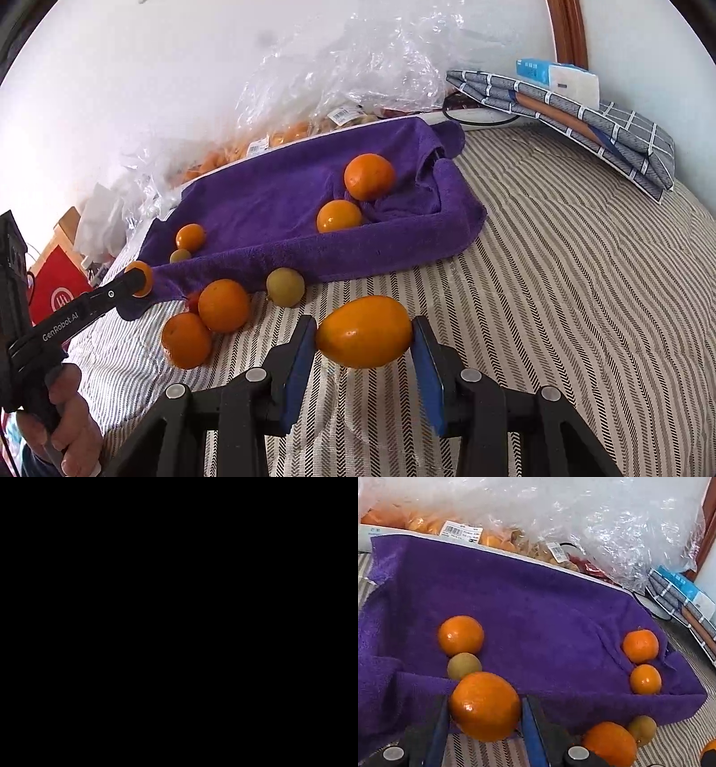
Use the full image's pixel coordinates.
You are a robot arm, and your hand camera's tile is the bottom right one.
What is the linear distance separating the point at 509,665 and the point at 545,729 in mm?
128

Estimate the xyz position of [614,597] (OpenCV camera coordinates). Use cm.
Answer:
(11.5, -3.6, 39.0)

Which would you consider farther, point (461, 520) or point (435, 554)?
point (461, 520)

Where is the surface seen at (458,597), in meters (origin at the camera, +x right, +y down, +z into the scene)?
(-0.078, -0.025, 0.263)

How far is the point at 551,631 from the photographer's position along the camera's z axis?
282 mm

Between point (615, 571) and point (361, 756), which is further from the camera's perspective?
point (615, 571)

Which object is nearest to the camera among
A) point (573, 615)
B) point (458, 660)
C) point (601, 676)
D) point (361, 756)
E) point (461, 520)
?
point (361, 756)

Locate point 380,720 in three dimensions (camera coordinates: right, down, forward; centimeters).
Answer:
(-7.6, 4.9, 11.2)

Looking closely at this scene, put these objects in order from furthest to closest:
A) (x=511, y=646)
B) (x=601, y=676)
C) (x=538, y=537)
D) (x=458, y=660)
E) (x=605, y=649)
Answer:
(x=538, y=537), (x=605, y=649), (x=601, y=676), (x=511, y=646), (x=458, y=660)

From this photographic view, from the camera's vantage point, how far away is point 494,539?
37.3 cm

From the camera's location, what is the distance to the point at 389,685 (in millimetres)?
114

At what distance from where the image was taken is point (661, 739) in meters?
0.227

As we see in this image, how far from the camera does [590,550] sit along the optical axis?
428mm

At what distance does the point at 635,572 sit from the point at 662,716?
0.274m

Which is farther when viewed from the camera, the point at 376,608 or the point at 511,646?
the point at 511,646

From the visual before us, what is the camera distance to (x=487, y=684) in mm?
114

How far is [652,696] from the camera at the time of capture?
20.7 centimetres

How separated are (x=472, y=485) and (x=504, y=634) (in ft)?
0.918

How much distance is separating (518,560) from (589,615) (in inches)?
4.41

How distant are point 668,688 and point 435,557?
11.96 inches

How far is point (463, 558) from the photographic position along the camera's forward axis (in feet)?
0.957

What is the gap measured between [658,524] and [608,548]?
101 mm

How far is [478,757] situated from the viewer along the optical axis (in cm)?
14.6
